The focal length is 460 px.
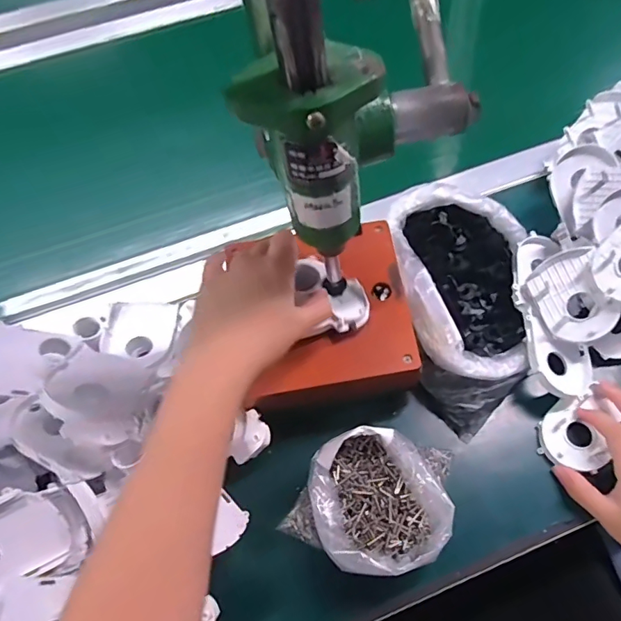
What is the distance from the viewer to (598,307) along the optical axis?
0.384 m

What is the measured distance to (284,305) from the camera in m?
0.333

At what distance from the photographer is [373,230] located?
1.436 ft

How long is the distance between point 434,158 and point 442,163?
0.078 feet

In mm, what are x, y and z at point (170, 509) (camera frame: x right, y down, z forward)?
(-80, 118, 270)

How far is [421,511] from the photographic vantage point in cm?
33.0

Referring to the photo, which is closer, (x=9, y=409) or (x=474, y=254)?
(x=9, y=409)

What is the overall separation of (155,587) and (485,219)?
42.1cm

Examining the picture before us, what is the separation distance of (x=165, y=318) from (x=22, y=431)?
156 millimetres

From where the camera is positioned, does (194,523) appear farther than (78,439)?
No

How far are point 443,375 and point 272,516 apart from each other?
0.637ft

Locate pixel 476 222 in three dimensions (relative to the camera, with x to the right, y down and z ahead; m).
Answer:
(0.173, -0.087, 0.474)

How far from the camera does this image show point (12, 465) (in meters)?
0.374

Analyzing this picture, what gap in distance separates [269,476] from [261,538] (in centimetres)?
5.3

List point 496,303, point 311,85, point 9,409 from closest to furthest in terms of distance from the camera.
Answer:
point 311,85, point 9,409, point 496,303

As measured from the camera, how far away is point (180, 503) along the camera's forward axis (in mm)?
275

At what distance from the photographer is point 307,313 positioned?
13.31 inches

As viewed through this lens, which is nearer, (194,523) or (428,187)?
(194,523)

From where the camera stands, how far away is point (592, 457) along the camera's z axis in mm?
354

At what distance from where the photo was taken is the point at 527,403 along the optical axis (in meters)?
0.418

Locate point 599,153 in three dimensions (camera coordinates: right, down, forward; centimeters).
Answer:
(28.4, -15.1, 44.5)

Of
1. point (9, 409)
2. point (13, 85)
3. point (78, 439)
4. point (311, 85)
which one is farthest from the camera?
point (13, 85)

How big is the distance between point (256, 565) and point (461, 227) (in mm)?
372
